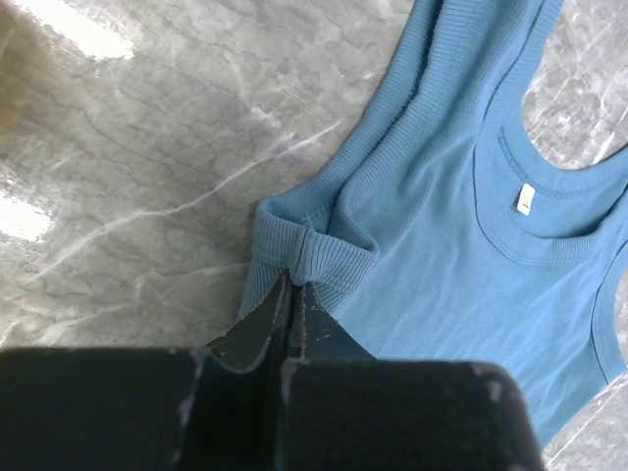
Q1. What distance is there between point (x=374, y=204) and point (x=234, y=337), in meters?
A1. about 0.115 m

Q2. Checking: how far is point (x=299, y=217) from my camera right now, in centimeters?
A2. about 17.0 cm

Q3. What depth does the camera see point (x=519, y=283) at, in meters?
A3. about 0.252 m

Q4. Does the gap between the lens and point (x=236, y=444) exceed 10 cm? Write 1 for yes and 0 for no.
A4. 0

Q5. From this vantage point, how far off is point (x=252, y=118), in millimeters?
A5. about 148 mm

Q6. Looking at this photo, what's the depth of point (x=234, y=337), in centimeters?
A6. about 8.6 cm

